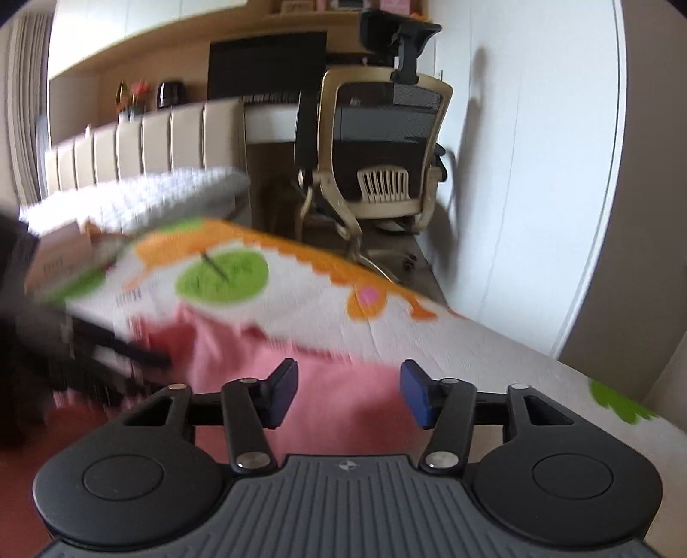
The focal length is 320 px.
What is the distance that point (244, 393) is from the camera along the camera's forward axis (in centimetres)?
8.6

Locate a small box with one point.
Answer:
(59, 253)

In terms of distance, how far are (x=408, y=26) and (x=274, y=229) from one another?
4.323 feet

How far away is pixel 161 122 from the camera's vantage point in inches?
48.29

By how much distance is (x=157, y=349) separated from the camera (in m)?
0.245

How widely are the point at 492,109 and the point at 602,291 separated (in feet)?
2.114

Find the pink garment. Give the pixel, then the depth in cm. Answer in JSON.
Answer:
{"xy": [335, 412], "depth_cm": 22.1}

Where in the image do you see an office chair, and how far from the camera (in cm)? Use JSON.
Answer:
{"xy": [378, 142], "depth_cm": 100.2}

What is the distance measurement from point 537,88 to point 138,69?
90.91 inches

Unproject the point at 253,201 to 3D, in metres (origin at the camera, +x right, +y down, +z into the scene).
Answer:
(-0.487, -0.469, 1.566)

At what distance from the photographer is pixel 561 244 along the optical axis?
1.762ft

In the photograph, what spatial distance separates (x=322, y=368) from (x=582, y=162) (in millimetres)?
576

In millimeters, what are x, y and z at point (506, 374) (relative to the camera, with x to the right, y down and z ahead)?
(141, 73, 254)

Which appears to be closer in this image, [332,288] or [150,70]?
[332,288]

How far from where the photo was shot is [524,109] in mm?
603

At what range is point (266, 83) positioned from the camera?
1.498m

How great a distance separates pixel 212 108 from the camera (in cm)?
121.4

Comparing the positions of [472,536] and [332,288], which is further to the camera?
[332,288]

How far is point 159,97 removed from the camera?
4.938 feet

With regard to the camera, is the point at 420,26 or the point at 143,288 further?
the point at 420,26
